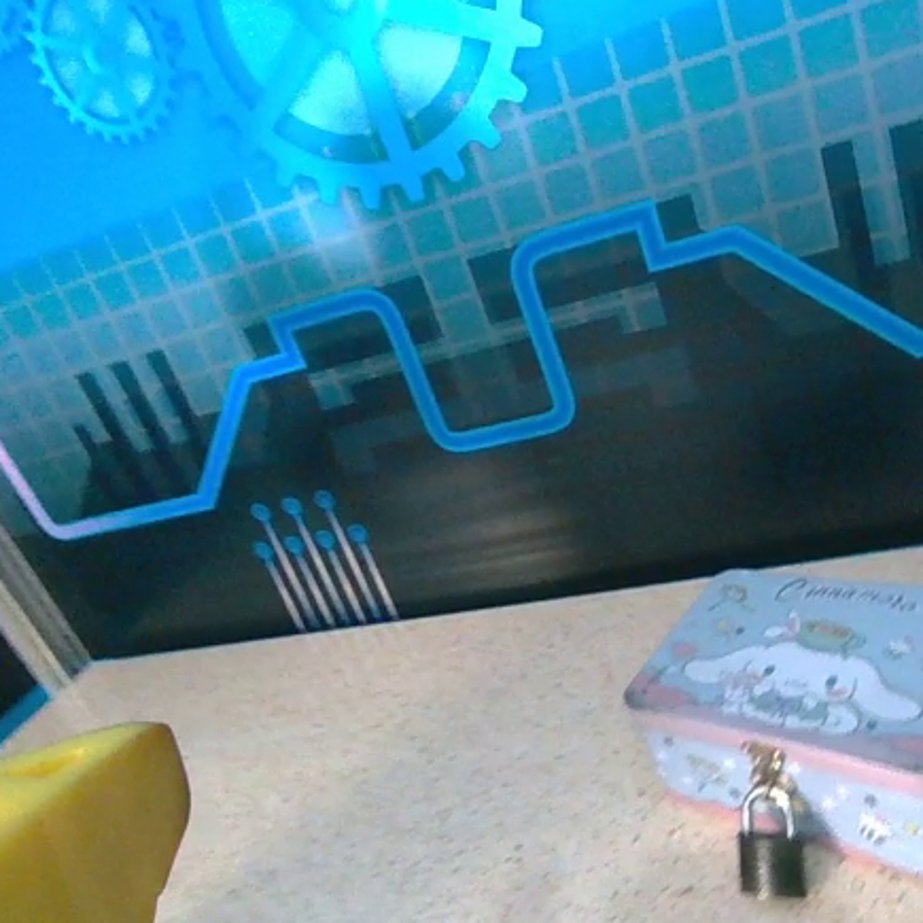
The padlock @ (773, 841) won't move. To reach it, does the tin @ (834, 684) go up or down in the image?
down

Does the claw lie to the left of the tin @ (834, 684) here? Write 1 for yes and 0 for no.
1

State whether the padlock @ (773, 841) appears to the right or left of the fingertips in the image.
right

